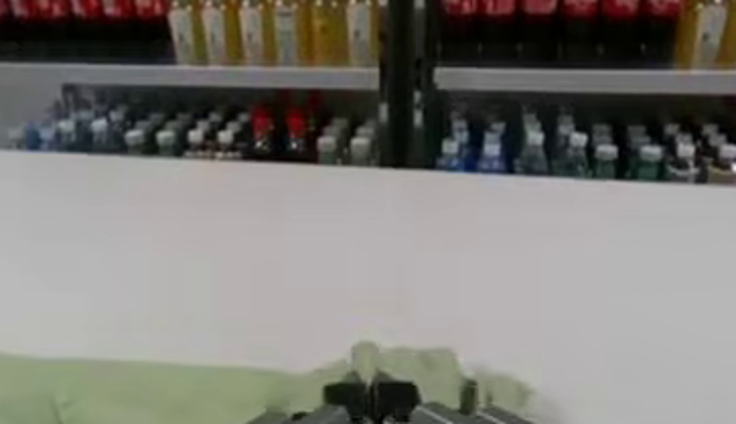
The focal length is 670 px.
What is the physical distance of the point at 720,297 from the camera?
431mm

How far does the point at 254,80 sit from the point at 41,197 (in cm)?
80.5

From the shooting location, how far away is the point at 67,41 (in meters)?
1.411

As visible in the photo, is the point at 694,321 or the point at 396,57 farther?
the point at 396,57

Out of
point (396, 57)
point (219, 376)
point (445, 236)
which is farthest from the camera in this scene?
point (396, 57)

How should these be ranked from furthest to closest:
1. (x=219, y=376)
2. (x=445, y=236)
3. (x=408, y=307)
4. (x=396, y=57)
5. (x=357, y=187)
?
(x=396, y=57), (x=357, y=187), (x=445, y=236), (x=408, y=307), (x=219, y=376)

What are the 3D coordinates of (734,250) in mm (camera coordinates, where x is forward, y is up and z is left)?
(483, -28, -265)

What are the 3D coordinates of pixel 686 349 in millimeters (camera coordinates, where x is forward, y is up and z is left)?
(385, -80, -185)

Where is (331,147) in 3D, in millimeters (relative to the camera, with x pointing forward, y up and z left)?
(1392, 134, 77)

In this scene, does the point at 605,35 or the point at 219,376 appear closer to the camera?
the point at 219,376

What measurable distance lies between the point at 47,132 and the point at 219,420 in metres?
1.356

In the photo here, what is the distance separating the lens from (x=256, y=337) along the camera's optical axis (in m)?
0.392

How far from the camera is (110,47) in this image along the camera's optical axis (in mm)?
1402

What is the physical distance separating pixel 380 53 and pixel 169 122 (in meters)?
0.555

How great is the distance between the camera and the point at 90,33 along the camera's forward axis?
54.82 inches

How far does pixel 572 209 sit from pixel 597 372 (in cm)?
20.2

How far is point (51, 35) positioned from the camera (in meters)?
1.404

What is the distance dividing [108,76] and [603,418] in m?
1.298

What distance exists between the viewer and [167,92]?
5.390 feet

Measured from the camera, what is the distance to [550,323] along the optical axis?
1.338 feet

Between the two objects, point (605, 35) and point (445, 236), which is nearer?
point (445, 236)

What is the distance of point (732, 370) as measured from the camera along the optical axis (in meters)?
0.368

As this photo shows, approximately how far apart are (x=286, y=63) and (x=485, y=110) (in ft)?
1.533
